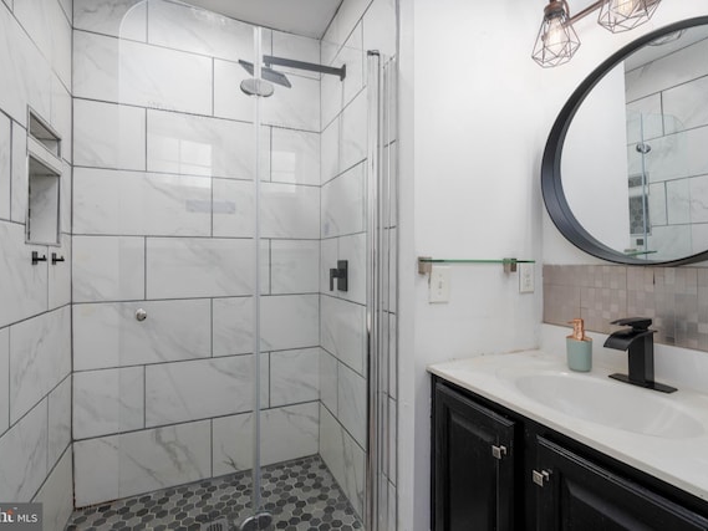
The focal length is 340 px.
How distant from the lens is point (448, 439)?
1063mm

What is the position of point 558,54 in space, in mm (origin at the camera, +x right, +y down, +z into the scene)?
(734, -761, 1233)

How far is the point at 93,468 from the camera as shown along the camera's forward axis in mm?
1468

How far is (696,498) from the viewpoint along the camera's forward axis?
55 cm

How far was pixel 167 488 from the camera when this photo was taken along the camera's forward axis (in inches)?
53.6

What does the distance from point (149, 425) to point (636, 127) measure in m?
2.05

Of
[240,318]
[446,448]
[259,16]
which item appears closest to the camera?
[446,448]

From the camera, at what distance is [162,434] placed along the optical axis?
52.7 inches

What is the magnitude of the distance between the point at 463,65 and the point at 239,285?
1.14m

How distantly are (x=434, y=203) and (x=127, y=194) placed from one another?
1158mm

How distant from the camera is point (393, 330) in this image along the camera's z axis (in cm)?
123

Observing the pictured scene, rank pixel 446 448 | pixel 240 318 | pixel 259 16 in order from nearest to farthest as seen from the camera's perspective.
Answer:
pixel 446 448
pixel 240 318
pixel 259 16

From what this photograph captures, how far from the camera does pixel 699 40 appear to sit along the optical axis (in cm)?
97

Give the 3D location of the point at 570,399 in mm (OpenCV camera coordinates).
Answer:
(667, 414, 1056)

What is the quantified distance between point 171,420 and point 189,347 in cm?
30

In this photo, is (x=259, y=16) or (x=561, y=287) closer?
(x=561, y=287)

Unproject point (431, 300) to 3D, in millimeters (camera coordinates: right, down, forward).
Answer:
(263, 119, 1171)

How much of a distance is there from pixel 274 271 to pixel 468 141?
0.85 meters

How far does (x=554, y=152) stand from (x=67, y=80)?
1943 mm

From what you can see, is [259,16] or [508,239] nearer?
[508,239]

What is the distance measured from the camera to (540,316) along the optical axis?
1.36 meters

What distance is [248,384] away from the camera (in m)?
1.28
